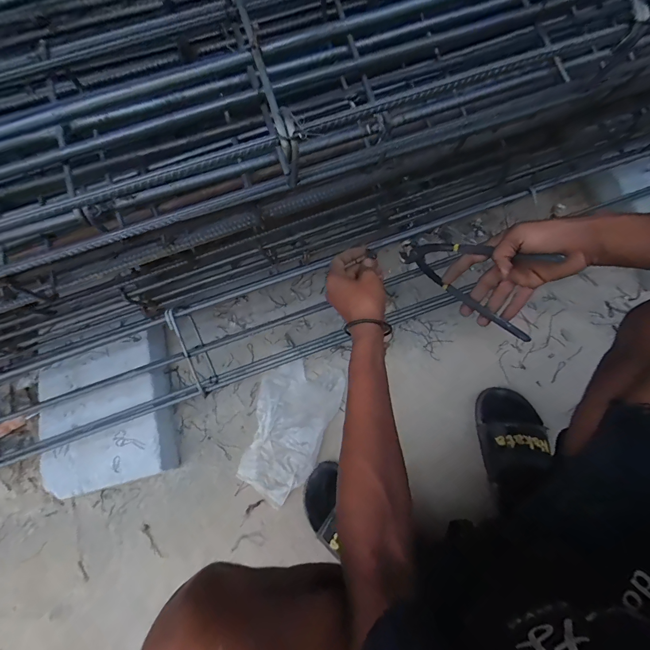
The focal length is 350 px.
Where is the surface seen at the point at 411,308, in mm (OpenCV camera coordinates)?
(137, -26, 552)

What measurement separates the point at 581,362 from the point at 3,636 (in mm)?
1104

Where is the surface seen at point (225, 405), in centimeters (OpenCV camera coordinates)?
(-18.9, 15.3, 66.2)

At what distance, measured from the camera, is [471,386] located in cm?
65.4

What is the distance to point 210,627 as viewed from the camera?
0.22 metres

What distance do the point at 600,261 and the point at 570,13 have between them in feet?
1.03

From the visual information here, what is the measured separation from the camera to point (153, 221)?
29.1cm

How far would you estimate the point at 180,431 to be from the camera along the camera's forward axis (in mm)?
658

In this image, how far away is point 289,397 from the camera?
64.5 cm

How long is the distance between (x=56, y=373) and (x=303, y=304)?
457 mm

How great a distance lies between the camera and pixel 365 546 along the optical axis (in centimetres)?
29.2

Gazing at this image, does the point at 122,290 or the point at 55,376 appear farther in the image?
the point at 55,376

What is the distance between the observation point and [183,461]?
636mm

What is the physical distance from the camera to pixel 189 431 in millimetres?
649

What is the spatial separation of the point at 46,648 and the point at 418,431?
0.70 m

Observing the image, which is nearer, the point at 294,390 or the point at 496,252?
the point at 496,252

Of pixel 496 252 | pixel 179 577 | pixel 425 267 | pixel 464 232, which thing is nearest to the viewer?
pixel 496 252

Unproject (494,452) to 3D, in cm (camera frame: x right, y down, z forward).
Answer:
(28.1, 21.2, 57.9)

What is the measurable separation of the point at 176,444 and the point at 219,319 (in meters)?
0.25

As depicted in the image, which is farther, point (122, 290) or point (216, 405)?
point (216, 405)

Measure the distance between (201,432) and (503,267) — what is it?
56.5cm

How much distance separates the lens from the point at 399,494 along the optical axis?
0.34 m

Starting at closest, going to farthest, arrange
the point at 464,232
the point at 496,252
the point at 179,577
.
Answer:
the point at 496,252 → the point at 179,577 → the point at 464,232
